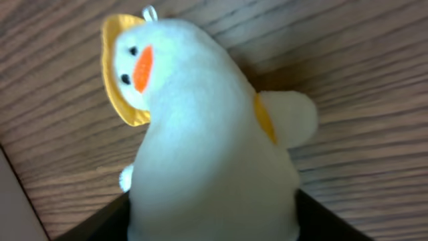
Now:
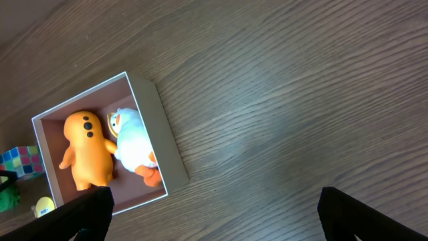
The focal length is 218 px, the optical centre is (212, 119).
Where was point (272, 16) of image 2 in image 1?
out of view
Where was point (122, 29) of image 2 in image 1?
out of view
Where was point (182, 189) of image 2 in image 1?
out of view
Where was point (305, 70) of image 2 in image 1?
[354, 105]
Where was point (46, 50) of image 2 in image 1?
out of view
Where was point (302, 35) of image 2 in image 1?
out of view
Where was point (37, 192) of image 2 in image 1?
out of view
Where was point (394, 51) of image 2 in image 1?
out of view
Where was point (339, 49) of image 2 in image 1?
out of view
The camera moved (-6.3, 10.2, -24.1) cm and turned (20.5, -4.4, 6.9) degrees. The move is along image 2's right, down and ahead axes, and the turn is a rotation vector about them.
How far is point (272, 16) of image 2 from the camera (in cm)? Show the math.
In image 1: out of view, so can't triangulate
Depth ≈ 36.5 cm
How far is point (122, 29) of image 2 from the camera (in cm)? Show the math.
In image 1: out of view, so can't triangulate
Depth ≈ 43.0 cm
